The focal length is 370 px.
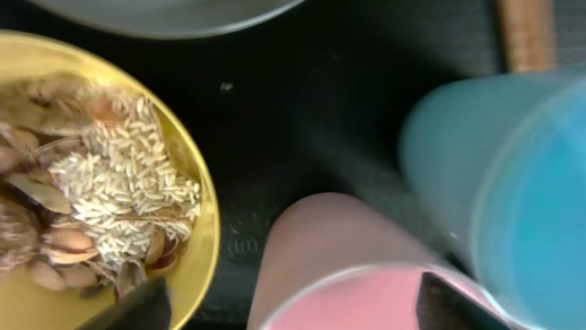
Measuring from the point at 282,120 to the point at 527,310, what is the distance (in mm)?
114

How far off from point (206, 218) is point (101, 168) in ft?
0.15

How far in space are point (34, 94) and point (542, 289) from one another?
18.7 centimetres

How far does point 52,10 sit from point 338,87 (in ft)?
0.38

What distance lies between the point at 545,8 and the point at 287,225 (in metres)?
0.15

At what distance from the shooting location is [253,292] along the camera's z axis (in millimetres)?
190

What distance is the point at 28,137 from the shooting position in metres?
0.14

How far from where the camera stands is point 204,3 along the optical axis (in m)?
0.14

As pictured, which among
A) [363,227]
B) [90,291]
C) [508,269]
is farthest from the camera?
[90,291]

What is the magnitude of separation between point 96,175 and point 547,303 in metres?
0.16

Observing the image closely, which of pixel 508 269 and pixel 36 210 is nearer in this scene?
pixel 508 269

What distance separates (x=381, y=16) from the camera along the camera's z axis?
15.8cm

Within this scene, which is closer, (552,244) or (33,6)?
(552,244)

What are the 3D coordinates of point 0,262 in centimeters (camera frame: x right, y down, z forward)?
(-11.3, 3.8, 14.1)

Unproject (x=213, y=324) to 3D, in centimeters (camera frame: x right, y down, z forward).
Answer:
(-4.1, 8.4, 19.2)

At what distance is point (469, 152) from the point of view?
10.7 cm

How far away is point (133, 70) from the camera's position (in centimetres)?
15.5

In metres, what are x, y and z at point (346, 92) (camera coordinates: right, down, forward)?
(0.024, -0.033, 0.166)

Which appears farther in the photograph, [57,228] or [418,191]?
[418,191]

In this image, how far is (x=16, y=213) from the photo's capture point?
14.0 centimetres

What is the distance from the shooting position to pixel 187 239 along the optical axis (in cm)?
16.1

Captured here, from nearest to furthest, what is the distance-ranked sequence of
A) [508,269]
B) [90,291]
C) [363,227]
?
[508,269] < [363,227] < [90,291]

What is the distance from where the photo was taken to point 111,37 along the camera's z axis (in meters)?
0.15
